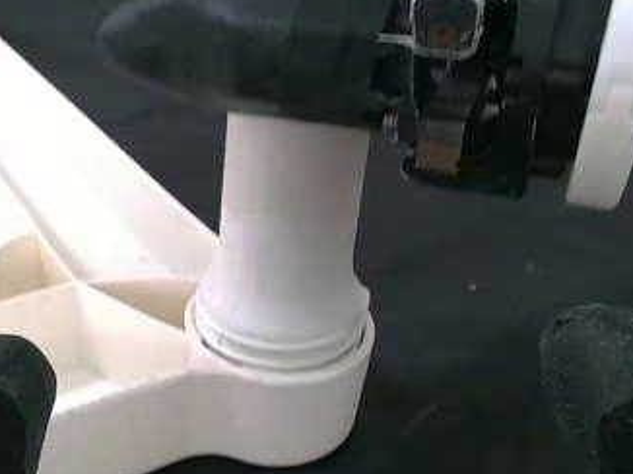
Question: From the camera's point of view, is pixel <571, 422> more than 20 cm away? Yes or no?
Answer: no

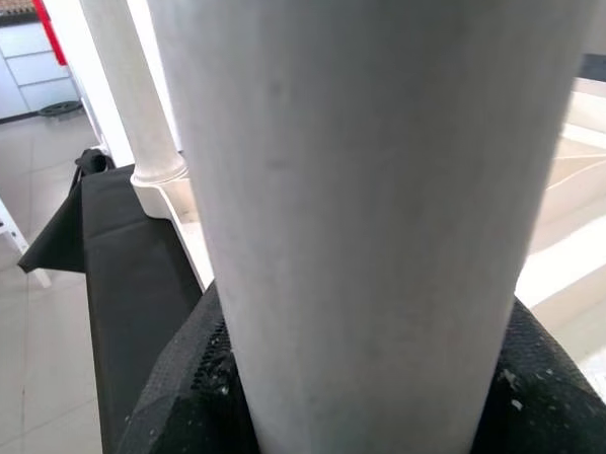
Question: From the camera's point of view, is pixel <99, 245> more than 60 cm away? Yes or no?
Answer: no

